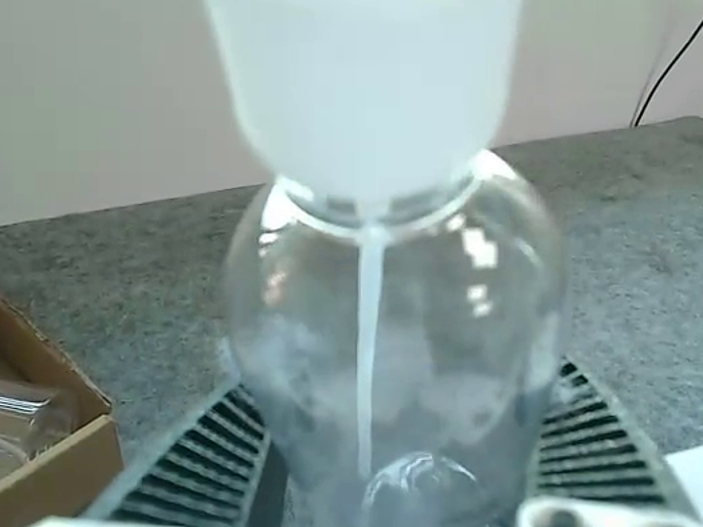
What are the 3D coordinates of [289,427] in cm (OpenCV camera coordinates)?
(-1.0, 2.6, 9.7)

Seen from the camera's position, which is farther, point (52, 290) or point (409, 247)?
point (52, 290)

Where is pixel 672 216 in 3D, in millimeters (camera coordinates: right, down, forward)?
(212, -31, 399)

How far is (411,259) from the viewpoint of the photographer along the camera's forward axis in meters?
0.080

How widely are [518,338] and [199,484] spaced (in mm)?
51

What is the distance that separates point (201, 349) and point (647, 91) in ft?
1.572

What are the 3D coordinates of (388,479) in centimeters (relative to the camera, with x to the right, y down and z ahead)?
(0.6, 3.4, 9.5)

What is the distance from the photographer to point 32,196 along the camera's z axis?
43.8 centimetres

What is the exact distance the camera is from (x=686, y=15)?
2.133 feet

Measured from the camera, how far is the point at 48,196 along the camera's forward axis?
444mm

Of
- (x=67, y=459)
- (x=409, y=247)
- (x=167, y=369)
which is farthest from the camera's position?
(x=167, y=369)

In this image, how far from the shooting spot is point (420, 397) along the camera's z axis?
0.286ft

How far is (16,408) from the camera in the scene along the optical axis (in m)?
0.264

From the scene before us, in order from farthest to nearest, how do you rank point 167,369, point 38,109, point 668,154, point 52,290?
1. point 668,154
2. point 38,109
3. point 52,290
4. point 167,369

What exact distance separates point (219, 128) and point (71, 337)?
0.745ft

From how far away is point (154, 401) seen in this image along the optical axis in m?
0.276

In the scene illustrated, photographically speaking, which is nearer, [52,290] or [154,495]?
[154,495]

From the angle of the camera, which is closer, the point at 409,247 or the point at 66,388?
the point at 409,247

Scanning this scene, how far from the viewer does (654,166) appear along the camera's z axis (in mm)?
449

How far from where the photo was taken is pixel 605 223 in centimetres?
39.1

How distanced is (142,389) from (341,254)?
229 mm

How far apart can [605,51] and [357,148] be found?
65.5 cm

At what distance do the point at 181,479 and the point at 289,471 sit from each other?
2.1 centimetres
